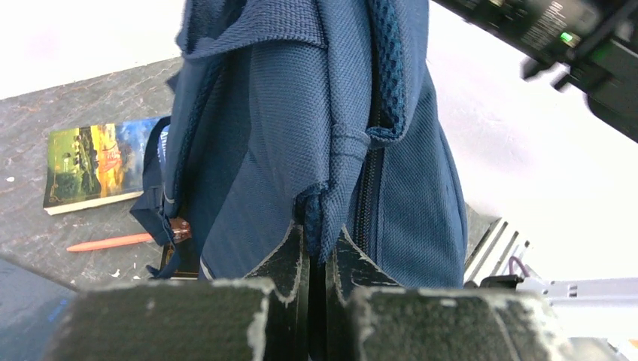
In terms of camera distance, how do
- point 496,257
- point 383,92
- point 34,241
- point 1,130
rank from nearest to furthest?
point 383,92 → point 34,241 → point 1,130 → point 496,257

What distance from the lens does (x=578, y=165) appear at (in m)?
0.585

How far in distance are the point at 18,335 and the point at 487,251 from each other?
0.730 m

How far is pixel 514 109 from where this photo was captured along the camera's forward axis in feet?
2.008

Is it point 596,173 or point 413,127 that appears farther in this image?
point 596,173

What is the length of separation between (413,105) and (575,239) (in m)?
0.731

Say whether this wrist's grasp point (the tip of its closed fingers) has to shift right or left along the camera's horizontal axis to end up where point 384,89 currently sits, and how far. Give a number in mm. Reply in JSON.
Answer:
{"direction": "right", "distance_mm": 22}

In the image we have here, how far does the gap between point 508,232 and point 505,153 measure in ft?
0.597

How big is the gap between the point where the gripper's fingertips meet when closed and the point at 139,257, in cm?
39.5

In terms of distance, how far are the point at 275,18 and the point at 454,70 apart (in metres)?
0.642

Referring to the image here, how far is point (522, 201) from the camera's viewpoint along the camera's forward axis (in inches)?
26.96

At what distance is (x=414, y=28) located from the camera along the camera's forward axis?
11.4 cm

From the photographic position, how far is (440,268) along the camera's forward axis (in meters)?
0.140

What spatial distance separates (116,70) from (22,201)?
296 millimetres

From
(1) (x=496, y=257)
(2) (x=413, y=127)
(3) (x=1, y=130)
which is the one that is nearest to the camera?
(2) (x=413, y=127)

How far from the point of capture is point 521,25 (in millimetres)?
229

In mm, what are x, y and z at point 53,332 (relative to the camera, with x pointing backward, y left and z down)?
(-354, 298, 166)

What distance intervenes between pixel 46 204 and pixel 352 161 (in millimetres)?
505

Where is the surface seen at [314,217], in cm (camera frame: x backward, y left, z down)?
(-10.0, 0.3, 1.1)

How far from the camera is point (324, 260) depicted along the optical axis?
9.3cm

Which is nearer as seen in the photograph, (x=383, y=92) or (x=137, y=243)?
(x=383, y=92)

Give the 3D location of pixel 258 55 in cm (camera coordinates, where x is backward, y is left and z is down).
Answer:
(-10.8, 2.2, -4.2)

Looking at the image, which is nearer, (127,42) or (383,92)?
(383,92)

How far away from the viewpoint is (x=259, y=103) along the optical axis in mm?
109

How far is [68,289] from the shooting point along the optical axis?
1.241ft

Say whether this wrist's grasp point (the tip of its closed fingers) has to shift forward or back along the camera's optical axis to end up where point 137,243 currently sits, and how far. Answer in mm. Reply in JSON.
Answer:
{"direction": "forward", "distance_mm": 301}

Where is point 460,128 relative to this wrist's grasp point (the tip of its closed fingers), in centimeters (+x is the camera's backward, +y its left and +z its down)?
(-55.0, -29.6, -13.2)
